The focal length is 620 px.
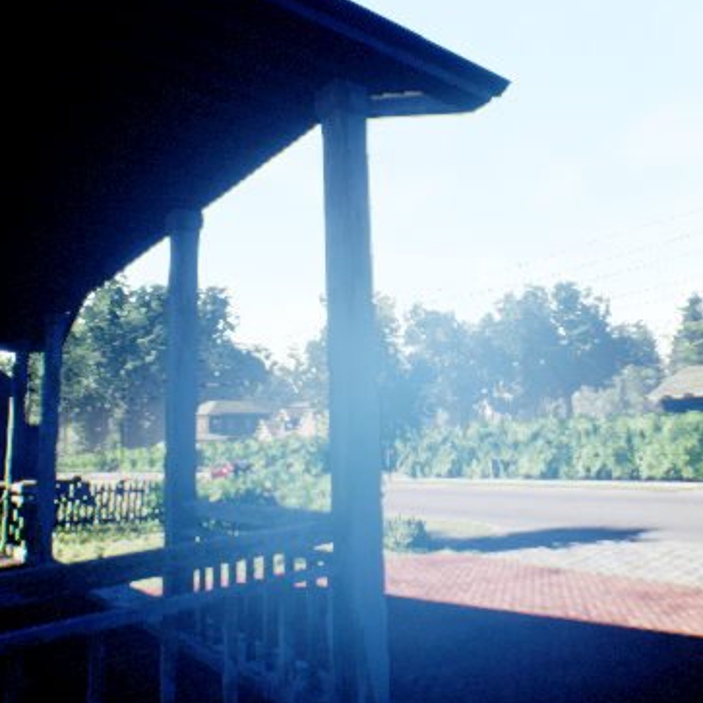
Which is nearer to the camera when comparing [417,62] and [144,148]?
[417,62]

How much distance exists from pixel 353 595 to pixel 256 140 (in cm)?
294

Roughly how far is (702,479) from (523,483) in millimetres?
8909

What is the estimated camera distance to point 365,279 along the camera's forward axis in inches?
136

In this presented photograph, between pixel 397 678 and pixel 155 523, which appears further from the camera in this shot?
pixel 155 523

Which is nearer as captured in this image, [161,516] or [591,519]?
[591,519]

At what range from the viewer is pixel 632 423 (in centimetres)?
2891

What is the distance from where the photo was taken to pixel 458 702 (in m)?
5.62

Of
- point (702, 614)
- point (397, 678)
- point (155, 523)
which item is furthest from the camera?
point (155, 523)

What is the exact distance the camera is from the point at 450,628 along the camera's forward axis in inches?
322

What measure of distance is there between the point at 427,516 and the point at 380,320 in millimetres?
9264

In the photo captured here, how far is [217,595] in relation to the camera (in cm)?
286

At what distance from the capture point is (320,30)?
2.89 meters

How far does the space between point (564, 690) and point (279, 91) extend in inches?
223

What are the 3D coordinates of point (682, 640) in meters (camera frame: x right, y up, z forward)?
(4.03, -3.52, 7.17)

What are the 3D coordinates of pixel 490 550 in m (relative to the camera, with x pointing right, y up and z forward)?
(3.48, -4.88, 15.14)

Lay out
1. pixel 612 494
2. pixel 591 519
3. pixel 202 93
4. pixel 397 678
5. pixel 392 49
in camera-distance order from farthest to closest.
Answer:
pixel 612 494, pixel 591 519, pixel 397 678, pixel 202 93, pixel 392 49

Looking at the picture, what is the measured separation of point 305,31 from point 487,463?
34.7 meters

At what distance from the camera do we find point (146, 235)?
6.28 meters

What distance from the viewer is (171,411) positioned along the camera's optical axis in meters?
5.42

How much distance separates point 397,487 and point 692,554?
24668mm

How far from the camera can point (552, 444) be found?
32.1 meters

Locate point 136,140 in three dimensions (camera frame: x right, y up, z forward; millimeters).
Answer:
(-1382, 1407, 4325)
